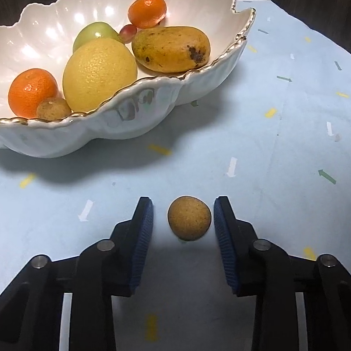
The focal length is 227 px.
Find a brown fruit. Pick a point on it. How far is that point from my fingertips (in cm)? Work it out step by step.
Where the fingertips would meet: at (182, 205), depth ≈ 13.1 cm
Brown fruit: at (188, 218), depth ≈ 10.6 cm
Forward = object depth - fingertip depth = 10.6 - 13.1 = -2.5 cm
Right of the fingertips ≈ 0.3 cm
Down from the fingertips ≈ 0.0 cm
Total distance = √(forward² + right² + down²) = √((-2.5)² + 0.3² + 0.0²) = 2.5 cm
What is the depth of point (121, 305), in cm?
9.1
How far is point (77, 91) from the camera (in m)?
0.126
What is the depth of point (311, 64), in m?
0.217
